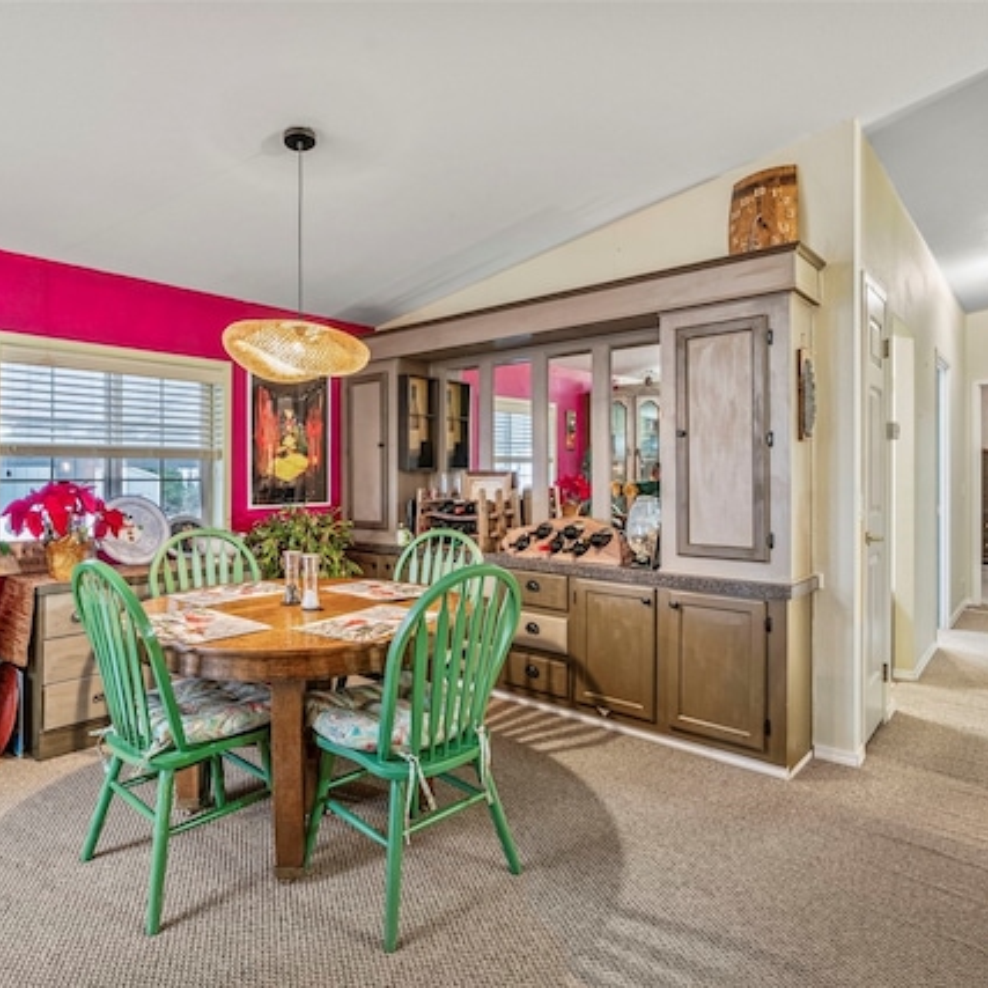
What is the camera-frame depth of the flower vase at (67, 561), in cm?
330.9
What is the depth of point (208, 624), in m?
2.32
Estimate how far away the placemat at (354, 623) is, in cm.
235.7
